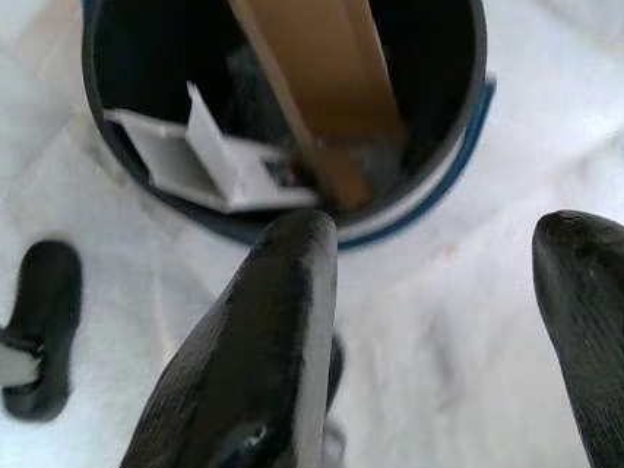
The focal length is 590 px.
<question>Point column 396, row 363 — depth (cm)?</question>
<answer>66.4 cm</answer>
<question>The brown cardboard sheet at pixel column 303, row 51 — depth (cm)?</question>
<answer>52.4 cm</answer>
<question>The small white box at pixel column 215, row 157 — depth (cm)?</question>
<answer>37.5 cm</answer>
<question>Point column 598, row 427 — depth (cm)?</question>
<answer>7.6 cm</answer>
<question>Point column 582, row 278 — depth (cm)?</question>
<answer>7.8 cm</answer>
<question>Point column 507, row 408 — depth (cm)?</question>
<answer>65.2 cm</answer>
